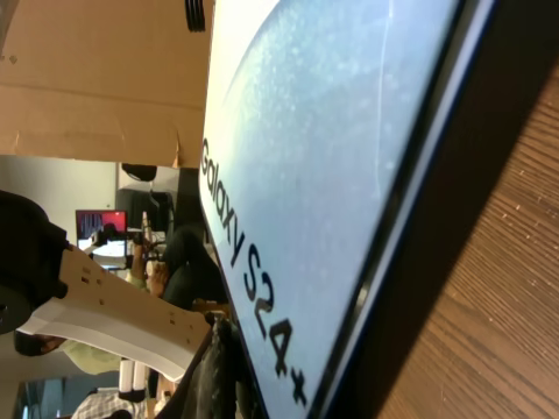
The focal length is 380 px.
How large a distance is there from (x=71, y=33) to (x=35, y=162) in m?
2.906

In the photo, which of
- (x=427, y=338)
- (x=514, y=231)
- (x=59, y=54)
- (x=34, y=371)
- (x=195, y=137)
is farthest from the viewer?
(x=34, y=371)

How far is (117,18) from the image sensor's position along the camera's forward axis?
2.431 ft

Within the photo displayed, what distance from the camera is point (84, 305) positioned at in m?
0.289

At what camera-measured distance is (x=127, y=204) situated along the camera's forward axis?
336.3 cm

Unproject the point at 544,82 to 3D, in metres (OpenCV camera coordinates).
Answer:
(0.166, -0.080, 0.246)

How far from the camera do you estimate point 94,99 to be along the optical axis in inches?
30.72

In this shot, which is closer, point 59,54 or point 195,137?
point 59,54

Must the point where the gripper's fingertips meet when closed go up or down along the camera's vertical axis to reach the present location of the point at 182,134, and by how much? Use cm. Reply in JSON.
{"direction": "up", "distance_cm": 21.0}

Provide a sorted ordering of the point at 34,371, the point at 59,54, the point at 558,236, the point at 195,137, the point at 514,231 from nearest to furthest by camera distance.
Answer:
1. the point at 558,236
2. the point at 514,231
3. the point at 59,54
4. the point at 195,137
5. the point at 34,371

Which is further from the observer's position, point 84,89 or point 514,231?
point 84,89

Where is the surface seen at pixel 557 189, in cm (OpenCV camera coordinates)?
(16.7, -1.2, 23.8)

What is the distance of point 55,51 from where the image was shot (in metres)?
0.725

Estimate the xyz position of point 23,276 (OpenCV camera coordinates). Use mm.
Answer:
(-176, 46, 248)

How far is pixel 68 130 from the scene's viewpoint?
2.564ft

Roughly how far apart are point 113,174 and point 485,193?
3.544 metres

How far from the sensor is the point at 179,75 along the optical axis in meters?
0.818

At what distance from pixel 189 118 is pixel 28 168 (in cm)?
294.5

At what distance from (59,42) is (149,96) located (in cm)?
19.7

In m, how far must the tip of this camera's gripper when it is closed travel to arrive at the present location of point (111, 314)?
0.258

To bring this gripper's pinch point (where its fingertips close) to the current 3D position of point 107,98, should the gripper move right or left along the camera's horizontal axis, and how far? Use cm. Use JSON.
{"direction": "left", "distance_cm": 36.4}

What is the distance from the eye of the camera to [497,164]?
27.3cm

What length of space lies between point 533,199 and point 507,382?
4.87 inches

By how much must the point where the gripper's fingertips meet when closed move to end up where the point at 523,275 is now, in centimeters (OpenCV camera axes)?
(16.4, 0.8, 16.0)

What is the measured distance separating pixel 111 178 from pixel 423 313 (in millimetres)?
3498

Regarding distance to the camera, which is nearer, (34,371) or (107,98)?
(107,98)

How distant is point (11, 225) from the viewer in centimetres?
25.9
